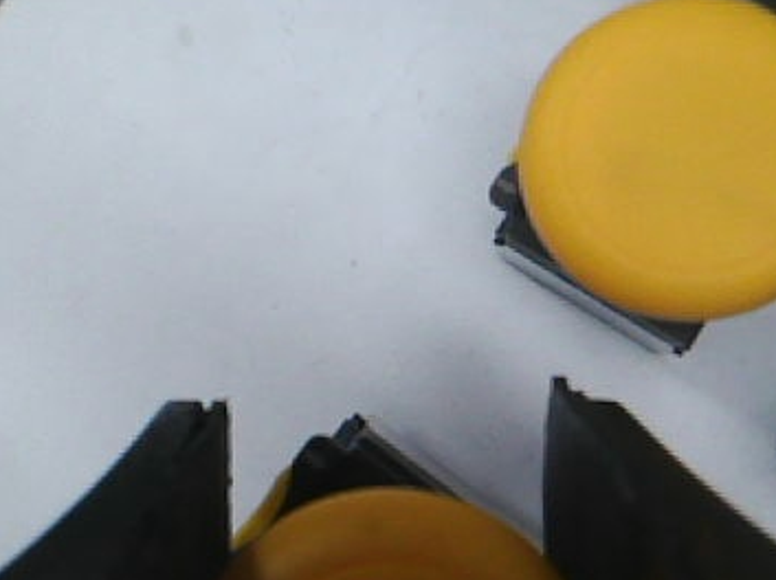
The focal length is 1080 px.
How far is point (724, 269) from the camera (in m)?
0.121
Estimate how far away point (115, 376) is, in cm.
20.3
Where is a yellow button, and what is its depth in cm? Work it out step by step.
Location: (693, 137)
Edge pixels: (617, 12), (762, 301)
Span in pixels = √((762 − 617)² + (301 − 12)²) = 323 px
Physical span ≈ 3.7 cm
Distance from the camera = focal length × physical span ÷ span in pixels = 1080 × 3.7 ÷ 323 = 12.4 cm
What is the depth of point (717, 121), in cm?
12.2
